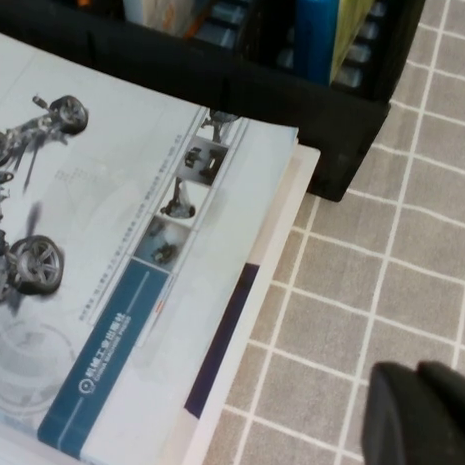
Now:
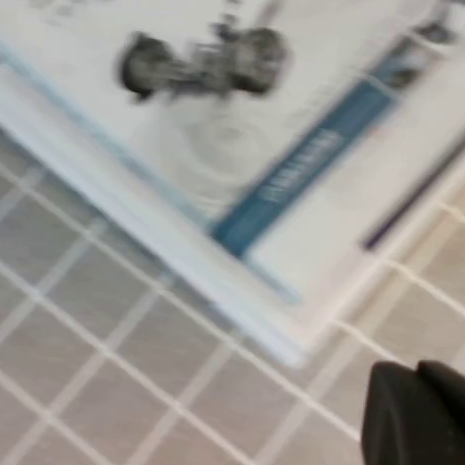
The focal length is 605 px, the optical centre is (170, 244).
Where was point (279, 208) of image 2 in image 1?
[101, 398]
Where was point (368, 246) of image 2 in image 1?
[189, 410]
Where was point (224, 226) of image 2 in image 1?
[53, 430]
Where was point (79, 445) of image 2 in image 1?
out of view
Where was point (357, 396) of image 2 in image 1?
out of view
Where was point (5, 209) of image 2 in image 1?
out of view
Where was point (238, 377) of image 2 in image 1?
out of view
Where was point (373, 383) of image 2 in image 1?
on the gripper
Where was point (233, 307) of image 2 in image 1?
out of view
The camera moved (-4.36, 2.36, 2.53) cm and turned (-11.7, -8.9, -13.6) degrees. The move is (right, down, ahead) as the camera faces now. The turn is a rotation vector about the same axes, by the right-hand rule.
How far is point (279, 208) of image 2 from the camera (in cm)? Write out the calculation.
In image 1: (101, 398)
Lens distortion: small
Corrected for the turn = (101, 398) rotated by (11.7, 8.9, 13.6) degrees = (177, 263)
Shift in x = 177 - 279 = -102 px
Pixels from centre = 177 - 170 = 7 px
Depth = (focal length * move right - pixels from centre * move ahead) / shift = (605 * (-4.36) - 7 * 2.53) / (-102) = (-2637.8 - 17.71) / (-102) = -2655.51 / (-102) = 26.0 cm
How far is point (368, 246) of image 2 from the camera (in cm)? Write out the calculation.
In image 1: (189, 410)
Lens distortion: small
Corrected for the turn = (189, 410) rotated by (11.7, 8.9, 13.6) degrees = (257, 295)
Shift in x = 257 - 368 = -111 px
Pixels from centre = 257 - 170 = 87 px
Depth = (focal length * move right - pixels from centre * move ahead) / shift = (605 * (-4.36) - 87 * 2.53) / (-111) = (-2637.8 - 220.11) / (-111) = -2857.91 / (-111) = 25.7 cm
